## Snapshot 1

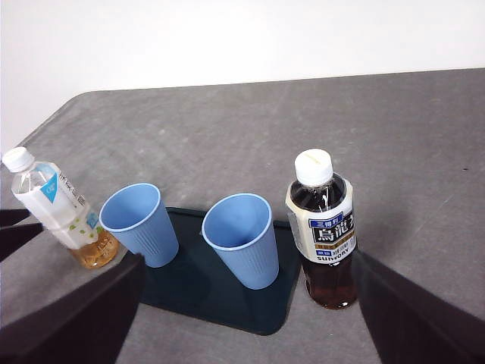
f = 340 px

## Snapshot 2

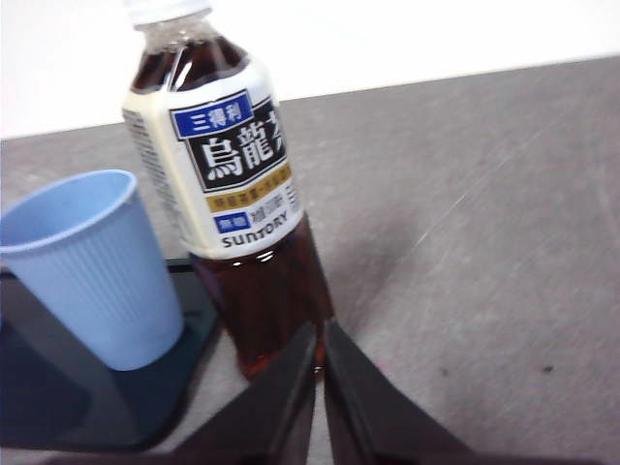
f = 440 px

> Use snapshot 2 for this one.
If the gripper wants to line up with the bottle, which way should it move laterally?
Left.
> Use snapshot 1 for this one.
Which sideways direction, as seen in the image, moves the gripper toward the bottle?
Right.
